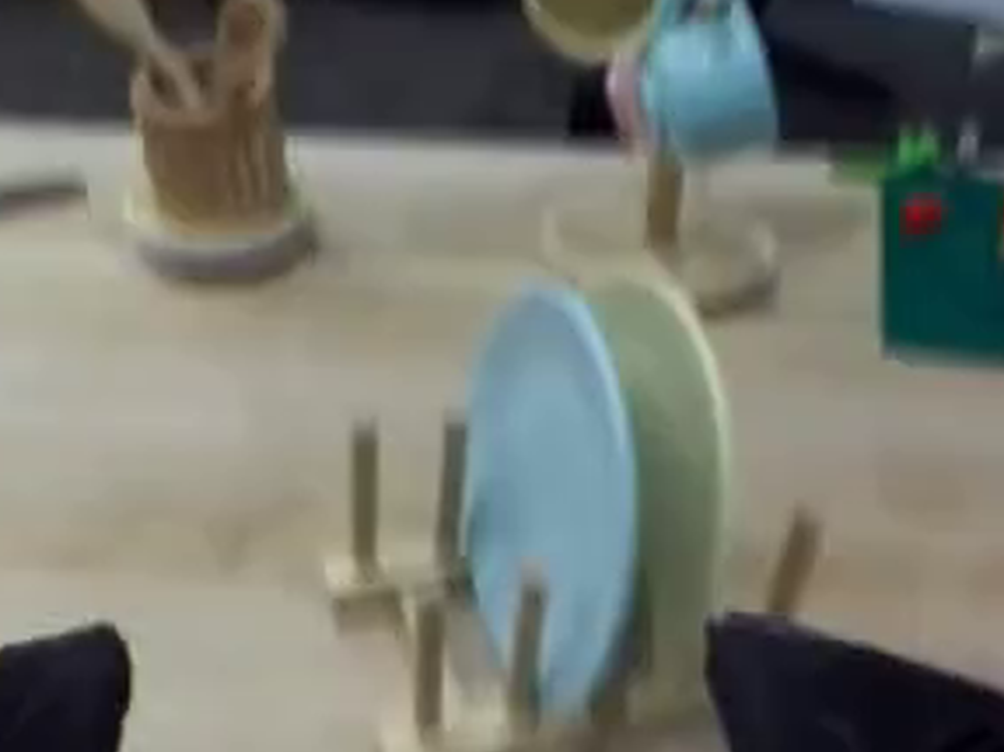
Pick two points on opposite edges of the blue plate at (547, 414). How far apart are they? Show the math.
Physical size ~ 10.9 cm
Edges: (550, 285), (550, 715)
Size in the image = 715 - 285 = 430 px
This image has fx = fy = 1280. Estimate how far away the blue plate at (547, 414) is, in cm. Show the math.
Distance from the camera = focal length * physical size / size in the image = 1280 * 10.9 / 430 = 32.4 cm
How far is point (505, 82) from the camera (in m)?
2.755
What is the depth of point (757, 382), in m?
0.486
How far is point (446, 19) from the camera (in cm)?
300.4
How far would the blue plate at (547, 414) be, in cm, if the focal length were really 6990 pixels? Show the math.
Distance from the camera = focal length * physical size / size in the image = 6990 * 10.9 / 430 = 177.2 cm
